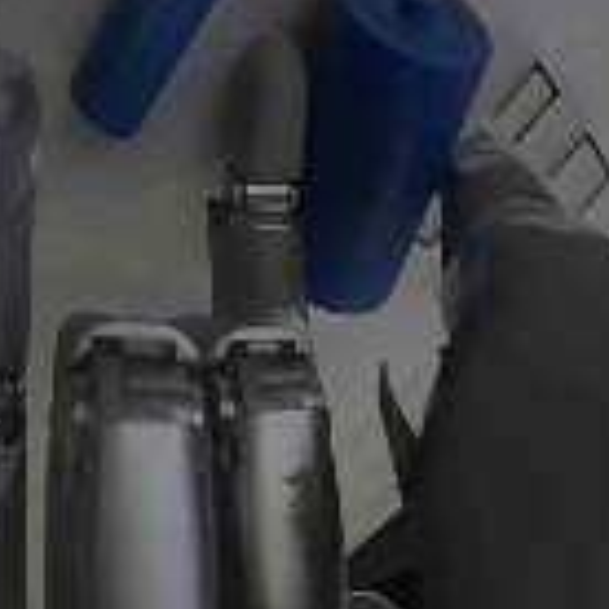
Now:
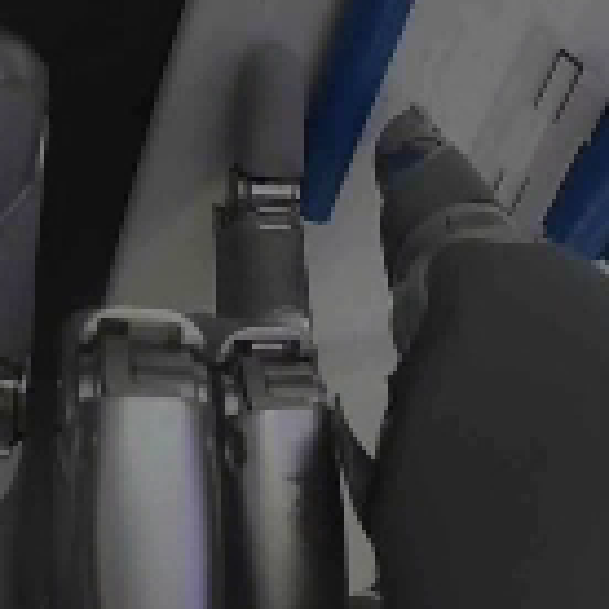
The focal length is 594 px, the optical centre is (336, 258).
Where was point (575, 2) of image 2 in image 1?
[566, 18]
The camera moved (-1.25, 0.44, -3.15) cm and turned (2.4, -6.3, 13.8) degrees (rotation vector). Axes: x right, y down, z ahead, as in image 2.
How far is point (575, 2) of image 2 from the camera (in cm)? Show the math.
In image 1: (566, 18)
Lens distortion: too large to triangulate
Depth ≈ 18.7 cm
